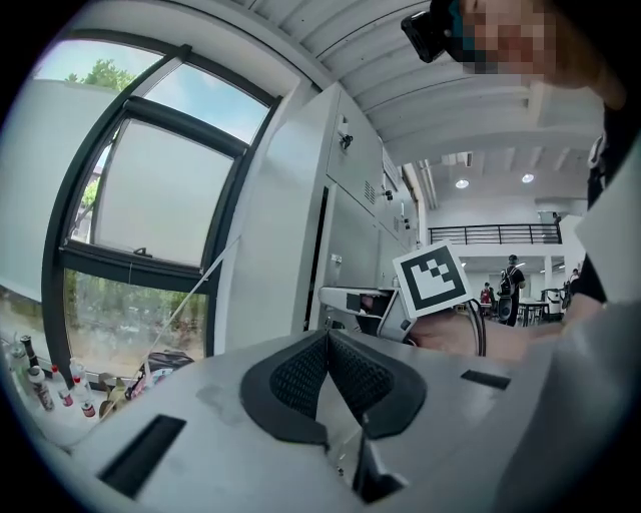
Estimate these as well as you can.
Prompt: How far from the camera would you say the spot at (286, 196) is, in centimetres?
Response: Roughly 34.7cm from the viewpoint.

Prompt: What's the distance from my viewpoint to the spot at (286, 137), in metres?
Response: Roughly 0.474m from the viewpoint.

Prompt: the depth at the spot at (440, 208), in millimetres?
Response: 5045mm.

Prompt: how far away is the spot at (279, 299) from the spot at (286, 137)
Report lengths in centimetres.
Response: Just about 56.3cm.

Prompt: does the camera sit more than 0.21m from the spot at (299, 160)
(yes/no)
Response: Yes

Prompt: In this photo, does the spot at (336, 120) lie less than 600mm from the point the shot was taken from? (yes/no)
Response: Yes

